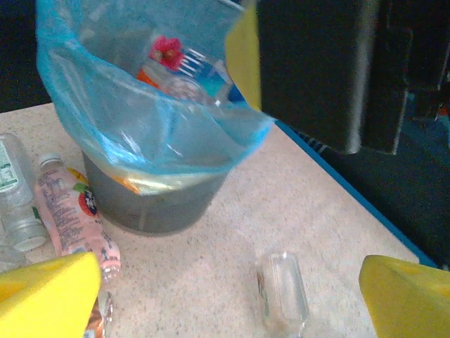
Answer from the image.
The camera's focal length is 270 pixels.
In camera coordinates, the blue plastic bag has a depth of 38.6cm.
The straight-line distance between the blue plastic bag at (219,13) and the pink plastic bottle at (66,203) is 33.5cm.
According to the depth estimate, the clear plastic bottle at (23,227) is 34.6cm from the camera.
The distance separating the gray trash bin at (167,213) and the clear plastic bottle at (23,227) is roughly 18.3cm.
